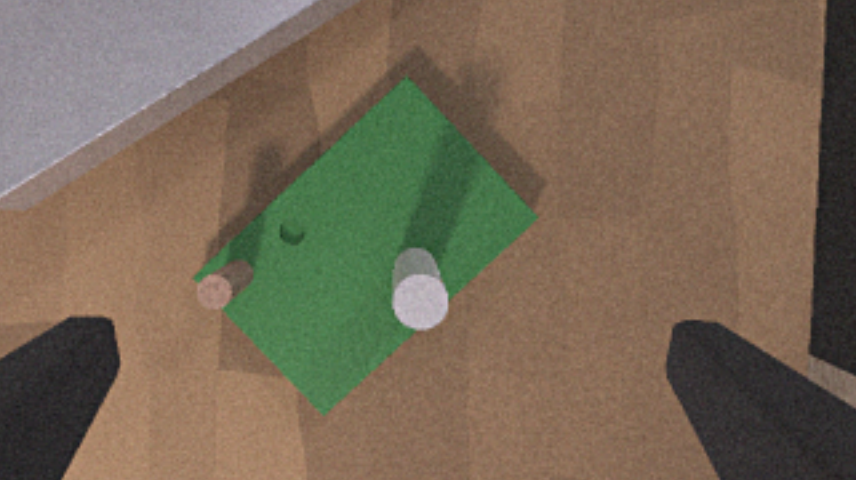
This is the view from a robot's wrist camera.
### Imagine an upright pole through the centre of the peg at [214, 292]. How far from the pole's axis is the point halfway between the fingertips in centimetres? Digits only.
6

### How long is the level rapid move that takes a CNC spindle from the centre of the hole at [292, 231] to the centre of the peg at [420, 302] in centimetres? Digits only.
5

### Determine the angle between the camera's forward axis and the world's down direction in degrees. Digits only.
8

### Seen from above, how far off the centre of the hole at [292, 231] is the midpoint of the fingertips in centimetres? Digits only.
4

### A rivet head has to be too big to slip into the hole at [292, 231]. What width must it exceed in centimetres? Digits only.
1

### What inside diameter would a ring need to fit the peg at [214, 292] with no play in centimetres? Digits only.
1

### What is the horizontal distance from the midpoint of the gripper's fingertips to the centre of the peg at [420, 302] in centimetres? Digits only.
1

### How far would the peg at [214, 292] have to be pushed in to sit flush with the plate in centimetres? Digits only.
3

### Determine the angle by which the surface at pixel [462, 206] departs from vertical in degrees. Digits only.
90

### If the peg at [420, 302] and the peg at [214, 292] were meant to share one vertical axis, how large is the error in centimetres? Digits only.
6

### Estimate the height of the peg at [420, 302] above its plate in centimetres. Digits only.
5

